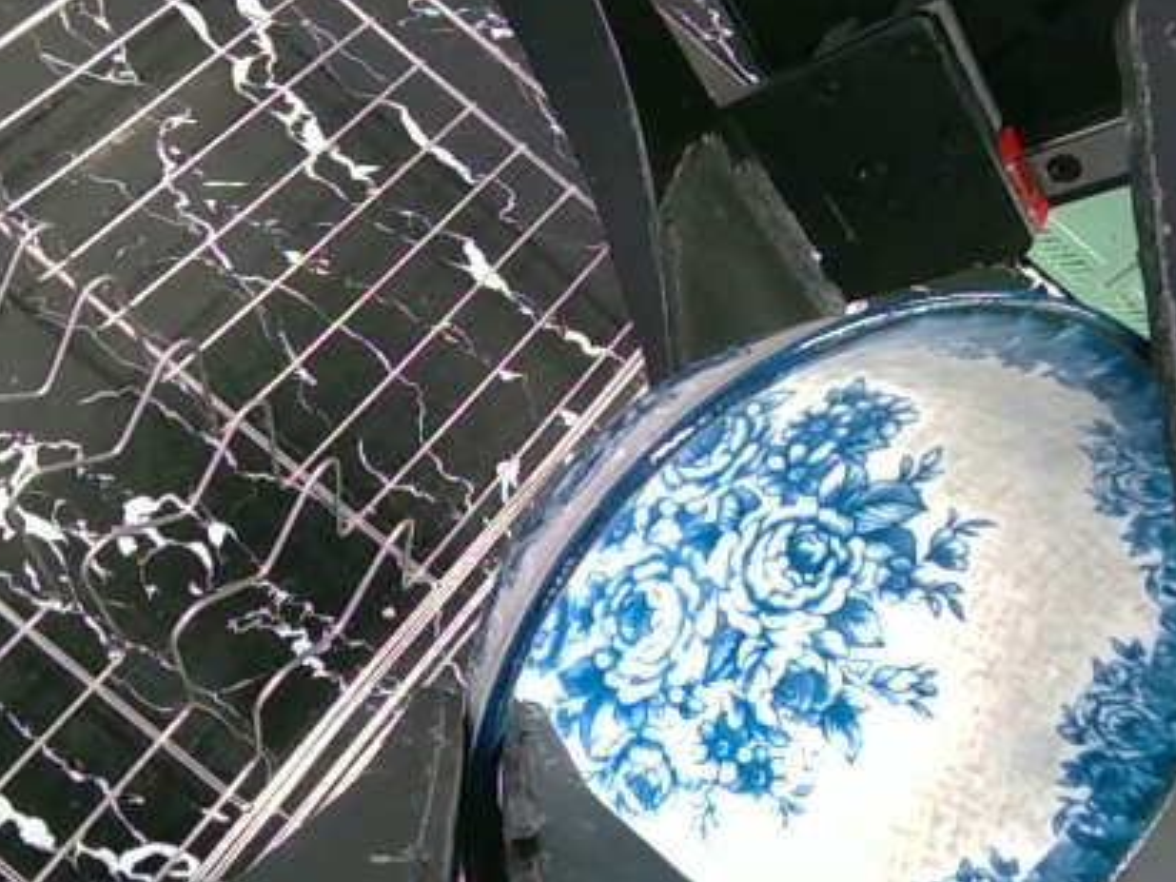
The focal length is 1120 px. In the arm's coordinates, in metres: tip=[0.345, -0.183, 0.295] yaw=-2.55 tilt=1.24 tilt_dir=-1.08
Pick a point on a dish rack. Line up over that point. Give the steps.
Dish rack: at (104, 366)
Spot straight below the gripper: (489, 719)
Error right in the image ≈ -0.087 m
Error up in the image ≈ 0.197 m
Image right, in the arm's axes = (cos(yaw), sin(yaw)) = (cos(-2.55), sin(-2.55)) = (-0.830, -0.558)
Image up, in the arm's axes = (-sin(yaw), cos(yaw)) = (0.558, -0.830)
Move = error right × image right + error up × image up = -0.087 × (-0.830, -0.558) + 0.197 × (0.558, -0.830) = (0.182, -0.115) m
New position = tip + move = (0.345, -0.183) + (0.182, -0.115) = (0.527, -0.298) m
Length of the move = √(0.182² + (-0.115)²) = 0.215 m
Lined up before moving (within 0.02 m)? 0.215 ≥ 0.02, so no
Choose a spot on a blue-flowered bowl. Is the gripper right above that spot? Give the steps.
Blue-flowered bowl: at (863, 615)
Spot straight below the gripper: (489, 719)
Error right in the image ≈ 0.063 m
Error up in the image ≈ 0.023 m
Image right, in the arm's axes = (cos(yaw), sin(yaw)) = (cos(-2.55), sin(-2.55)) = (-0.830, -0.558)
Image up, in the arm's axes = (-sin(yaw), cos(yaw)) = (0.558, -0.830)
Move = error right × image right + error up × image up = 0.063 × (-0.830, -0.558) + 0.023 × (0.558, -0.830) = (-0.039, -0.054) m
New position = tip + move = (0.345, -0.183) + (-0.039, -0.054) = (0.306, -0.237) m
Length of the move = √((-0.039)² + (-0.054)²) = 0.067 m
Lined up (within 0.02 m)? 0.067 ≥ 0.02, so no
